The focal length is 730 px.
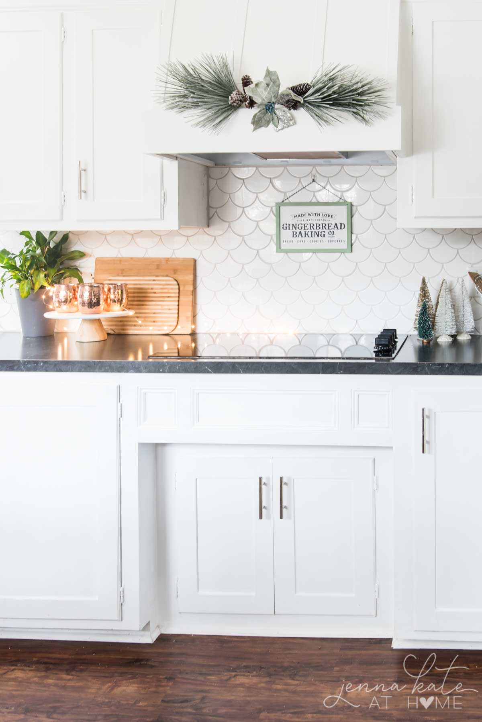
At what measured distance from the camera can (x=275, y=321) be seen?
10.2 feet

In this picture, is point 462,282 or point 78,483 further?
point 462,282

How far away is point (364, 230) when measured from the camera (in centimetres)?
300

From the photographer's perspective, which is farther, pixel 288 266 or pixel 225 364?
pixel 288 266

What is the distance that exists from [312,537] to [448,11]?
1.88 metres

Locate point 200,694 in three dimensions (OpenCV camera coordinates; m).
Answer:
(-0.12, 1.01, 2.20)

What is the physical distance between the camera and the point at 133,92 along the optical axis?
8.78ft

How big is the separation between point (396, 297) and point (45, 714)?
6.53 feet

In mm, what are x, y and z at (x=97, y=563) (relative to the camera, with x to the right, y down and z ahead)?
(-488, 692, 2482)

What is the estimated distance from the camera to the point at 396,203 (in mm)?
2932

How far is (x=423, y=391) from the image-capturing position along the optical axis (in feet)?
7.57

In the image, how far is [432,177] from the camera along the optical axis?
2.59 meters

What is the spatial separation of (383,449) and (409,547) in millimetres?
329

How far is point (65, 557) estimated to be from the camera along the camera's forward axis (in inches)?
98.2

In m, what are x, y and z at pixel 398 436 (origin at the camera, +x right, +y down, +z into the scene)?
(0.51, 0.24, 2.35)

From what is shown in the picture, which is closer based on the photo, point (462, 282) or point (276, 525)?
point (276, 525)

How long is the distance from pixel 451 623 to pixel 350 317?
1.26 meters

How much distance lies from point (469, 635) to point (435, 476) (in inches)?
21.6

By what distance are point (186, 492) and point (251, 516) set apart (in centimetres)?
24

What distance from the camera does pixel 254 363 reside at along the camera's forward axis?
2.35 m

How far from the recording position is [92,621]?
251cm
